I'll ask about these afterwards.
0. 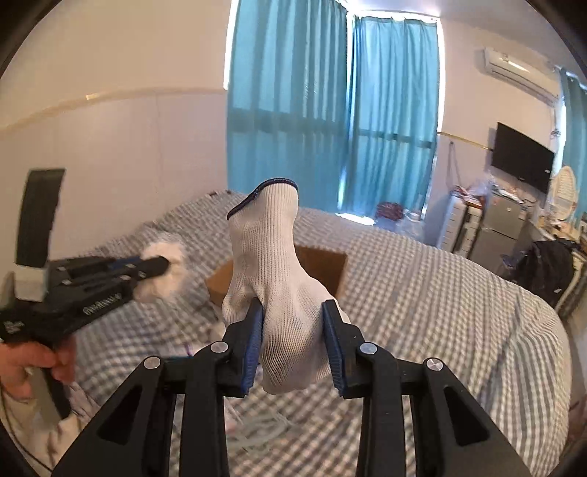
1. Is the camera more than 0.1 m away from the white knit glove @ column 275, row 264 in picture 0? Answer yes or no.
Yes
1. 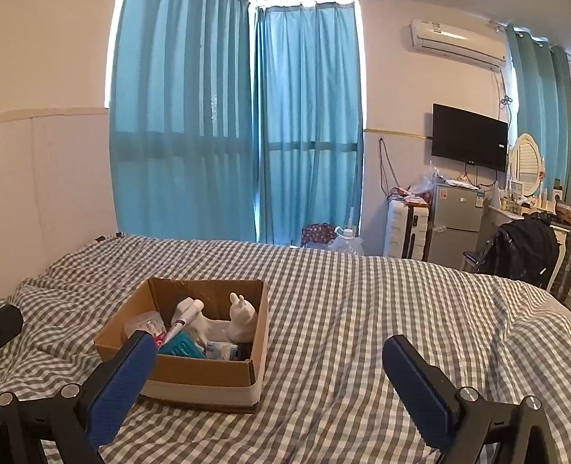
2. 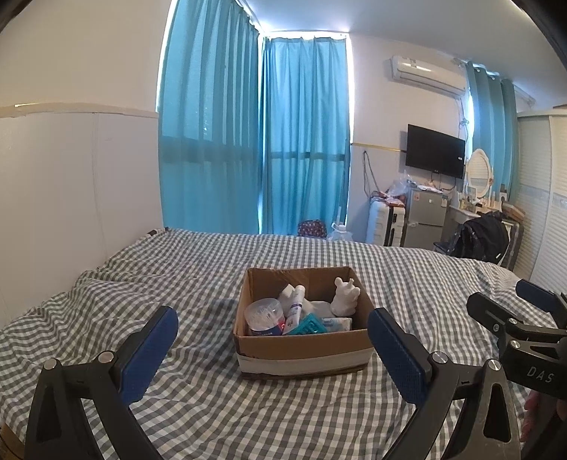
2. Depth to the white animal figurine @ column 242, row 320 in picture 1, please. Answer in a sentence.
The estimated depth of the white animal figurine @ column 242, row 320 in picture 1 from the camera is 0.35 m.
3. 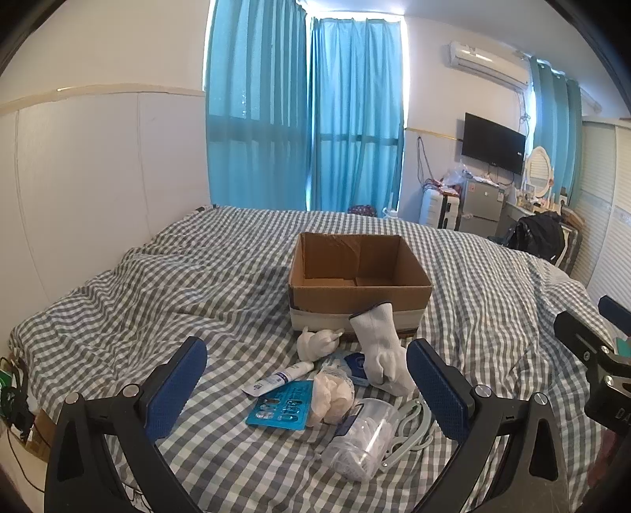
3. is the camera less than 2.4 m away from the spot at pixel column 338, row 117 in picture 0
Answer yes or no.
Yes
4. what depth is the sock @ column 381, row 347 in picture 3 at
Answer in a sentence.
In camera coordinates, the sock @ column 381, row 347 in picture 3 has a depth of 0.28 m.
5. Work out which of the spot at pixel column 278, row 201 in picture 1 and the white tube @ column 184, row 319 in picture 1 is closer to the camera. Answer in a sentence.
The nearer to the camera, of the spot at pixel column 278, row 201 in picture 1 and the white tube @ column 184, row 319 in picture 1, is the white tube @ column 184, row 319 in picture 1.
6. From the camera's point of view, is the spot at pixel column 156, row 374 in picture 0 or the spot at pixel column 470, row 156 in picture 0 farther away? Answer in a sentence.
Between the spot at pixel column 156, row 374 in picture 0 and the spot at pixel column 470, row 156 in picture 0, the one that lies farther from the camera is the spot at pixel column 470, row 156 in picture 0.
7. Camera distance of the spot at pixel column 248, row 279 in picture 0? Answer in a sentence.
The distance from the camera to the spot at pixel column 248, row 279 in picture 0 is 0.13 m.
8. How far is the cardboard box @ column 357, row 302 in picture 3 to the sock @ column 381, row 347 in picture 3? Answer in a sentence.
Going straight from the cardboard box @ column 357, row 302 in picture 3 to the sock @ column 381, row 347 in picture 3 covers 0.07 m.
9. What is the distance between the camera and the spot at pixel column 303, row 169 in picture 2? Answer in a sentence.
The distance between the lens and the spot at pixel column 303, row 169 in picture 2 is 2.35 m.
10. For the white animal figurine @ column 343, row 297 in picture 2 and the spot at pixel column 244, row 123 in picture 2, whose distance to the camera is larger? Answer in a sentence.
Between the white animal figurine @ column 343, row 297 in picture 2 and the spot at pixel column 244, row 123 in picture 2, the greater distance from the camera belongs to the spot at pixel column 244, row 123 in picture 2.
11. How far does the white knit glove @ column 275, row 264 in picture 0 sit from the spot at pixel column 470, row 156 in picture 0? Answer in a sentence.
Taking depth into account, the spot at pixel column 470, row 156 in picture 0 and the white knit glove @ column 275, row 264 in picture 0 are 2.25 m apart.
